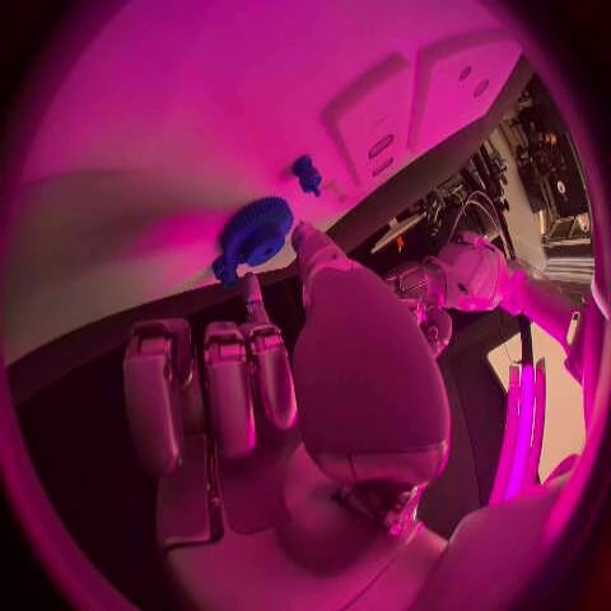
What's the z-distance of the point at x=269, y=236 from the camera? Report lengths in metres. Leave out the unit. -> 0.119
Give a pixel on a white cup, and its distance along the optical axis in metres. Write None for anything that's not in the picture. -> None
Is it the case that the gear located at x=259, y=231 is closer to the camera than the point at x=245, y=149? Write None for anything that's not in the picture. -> no
